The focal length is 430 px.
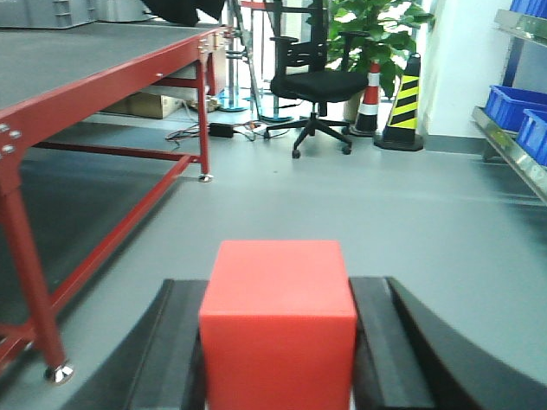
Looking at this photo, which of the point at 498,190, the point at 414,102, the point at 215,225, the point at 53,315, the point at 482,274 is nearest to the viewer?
the point at 53,315

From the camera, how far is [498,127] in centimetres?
218.1

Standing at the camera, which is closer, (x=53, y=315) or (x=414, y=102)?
(x=53, y=315)

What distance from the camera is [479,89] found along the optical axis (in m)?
2.638

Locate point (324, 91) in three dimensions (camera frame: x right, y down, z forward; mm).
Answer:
(309, -683, 2531)

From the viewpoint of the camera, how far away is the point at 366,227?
2.023m

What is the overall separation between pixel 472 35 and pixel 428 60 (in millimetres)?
533

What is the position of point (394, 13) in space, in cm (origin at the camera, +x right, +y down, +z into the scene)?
(89.8, -142.8, 314.0)

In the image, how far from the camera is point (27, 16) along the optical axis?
6.770ft

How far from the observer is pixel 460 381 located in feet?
0.225

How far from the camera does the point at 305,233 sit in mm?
1962

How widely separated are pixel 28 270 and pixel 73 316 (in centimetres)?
49.0

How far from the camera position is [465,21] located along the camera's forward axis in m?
2.490

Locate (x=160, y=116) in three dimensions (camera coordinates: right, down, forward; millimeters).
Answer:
(-912, -721, 3436)

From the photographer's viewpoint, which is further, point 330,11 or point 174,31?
point 330,11

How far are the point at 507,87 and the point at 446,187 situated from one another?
649mm

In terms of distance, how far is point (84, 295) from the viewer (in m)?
1.569

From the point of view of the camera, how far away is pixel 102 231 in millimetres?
1950

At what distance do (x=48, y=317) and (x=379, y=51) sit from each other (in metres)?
2.577

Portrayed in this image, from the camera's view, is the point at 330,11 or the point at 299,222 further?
the point at 330,11

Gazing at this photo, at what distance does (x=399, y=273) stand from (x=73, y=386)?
119.2 centimetres

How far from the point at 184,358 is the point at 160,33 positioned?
88.04 inches

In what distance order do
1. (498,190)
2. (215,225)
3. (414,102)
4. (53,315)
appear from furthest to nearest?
(414,102), (498,190), (215,225), (53,315)
